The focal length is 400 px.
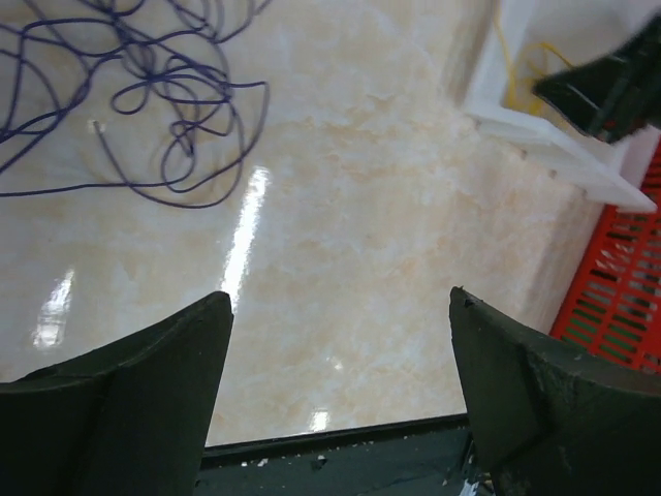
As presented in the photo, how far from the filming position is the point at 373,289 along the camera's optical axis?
0.38 metres

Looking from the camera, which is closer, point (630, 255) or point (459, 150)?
point (459, 150)

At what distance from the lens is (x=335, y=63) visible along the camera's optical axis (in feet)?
0.96

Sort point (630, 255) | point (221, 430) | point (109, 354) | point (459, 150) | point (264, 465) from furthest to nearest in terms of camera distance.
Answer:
point (630, 255), point (459, 150), point (264, 465), point (221, 430), point (109, 354)

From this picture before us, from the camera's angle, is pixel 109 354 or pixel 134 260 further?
pixel 134 260

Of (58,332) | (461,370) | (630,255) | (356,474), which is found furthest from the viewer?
(630,255)

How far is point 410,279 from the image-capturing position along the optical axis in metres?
0.40

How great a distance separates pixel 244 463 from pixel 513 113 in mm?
374

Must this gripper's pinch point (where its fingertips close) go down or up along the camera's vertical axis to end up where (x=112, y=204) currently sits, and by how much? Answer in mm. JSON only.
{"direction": "up", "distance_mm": 46}

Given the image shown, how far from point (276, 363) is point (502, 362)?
0.27 meters

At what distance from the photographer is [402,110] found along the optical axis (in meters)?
0.34

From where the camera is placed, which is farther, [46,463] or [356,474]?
[356,474]

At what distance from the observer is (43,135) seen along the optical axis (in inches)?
8.39

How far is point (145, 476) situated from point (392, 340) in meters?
0.34

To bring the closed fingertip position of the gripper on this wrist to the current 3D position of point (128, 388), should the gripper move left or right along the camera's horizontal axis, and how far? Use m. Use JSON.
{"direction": "left", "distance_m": 0.041}

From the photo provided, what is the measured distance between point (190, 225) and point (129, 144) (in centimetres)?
6.2

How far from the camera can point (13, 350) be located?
23.3 cm

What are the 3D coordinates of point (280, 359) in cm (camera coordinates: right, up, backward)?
(-4.7, -9.3, -34.0)

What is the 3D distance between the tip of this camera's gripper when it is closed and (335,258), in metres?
0.19

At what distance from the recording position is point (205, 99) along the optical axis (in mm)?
252

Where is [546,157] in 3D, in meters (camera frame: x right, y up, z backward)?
(0.218, 0.094, -0.414)

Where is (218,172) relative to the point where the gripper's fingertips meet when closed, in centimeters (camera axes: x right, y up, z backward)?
(-7.9, 7.0, -11.9)

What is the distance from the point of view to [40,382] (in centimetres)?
6.5

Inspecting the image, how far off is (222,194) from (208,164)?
22 mm

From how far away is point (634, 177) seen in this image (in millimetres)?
522

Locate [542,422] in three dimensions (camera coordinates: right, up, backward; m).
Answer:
(0.041, -0.034, -0.079)

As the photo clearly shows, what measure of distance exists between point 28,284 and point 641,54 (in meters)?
0.44
